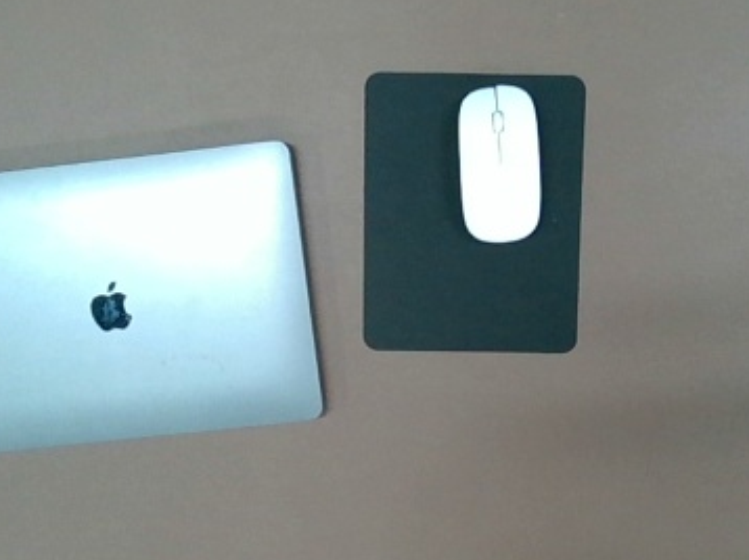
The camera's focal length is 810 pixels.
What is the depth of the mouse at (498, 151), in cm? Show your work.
Physical size ≈ 11.2 cm
Endpoints: (494, 87), (504, 241)
Size in pixels = sqrt((504 - 494)^2 + (241 - 87)^2) = 154 px
Depth = focal length * physical size / size in pixels = 810 * 11.2 / 154 = 58.9 cm
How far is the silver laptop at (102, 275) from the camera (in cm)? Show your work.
Physical size ≈ 21.0 cm
Endpoints: (90, 164), (121, 438)
Size in pixels = sqrt((121 - 90)^2 + (438 - 164)^2) = 276 px
Depth = focal length * physical size / size in pixels = 810 * 21.0 / 276 = 61.6 cm
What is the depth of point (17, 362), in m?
0.622
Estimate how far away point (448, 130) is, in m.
0.609
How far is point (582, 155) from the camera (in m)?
0.613
